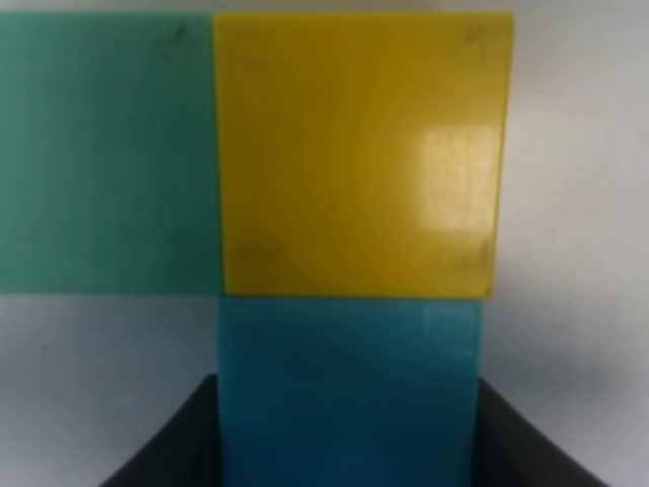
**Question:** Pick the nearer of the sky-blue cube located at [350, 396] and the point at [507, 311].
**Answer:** sky-blue cube located at [350, 396]

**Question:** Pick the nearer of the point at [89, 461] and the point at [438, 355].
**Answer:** point at [438, 355]

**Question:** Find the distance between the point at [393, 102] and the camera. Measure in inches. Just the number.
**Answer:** 3.3

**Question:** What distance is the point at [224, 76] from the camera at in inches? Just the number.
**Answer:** 3.2

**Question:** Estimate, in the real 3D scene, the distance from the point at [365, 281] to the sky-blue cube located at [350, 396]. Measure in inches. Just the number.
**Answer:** 0.7

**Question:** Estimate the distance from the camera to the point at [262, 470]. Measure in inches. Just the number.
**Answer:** 3.8

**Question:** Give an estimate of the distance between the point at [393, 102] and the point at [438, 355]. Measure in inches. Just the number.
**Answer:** 1.5

